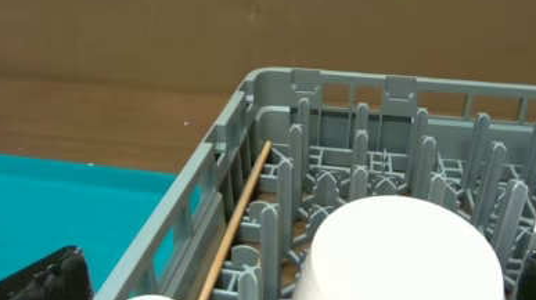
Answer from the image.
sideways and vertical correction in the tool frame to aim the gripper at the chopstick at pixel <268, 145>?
left 1.4 in, down 6.0 in

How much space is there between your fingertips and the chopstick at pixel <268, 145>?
14.3 in

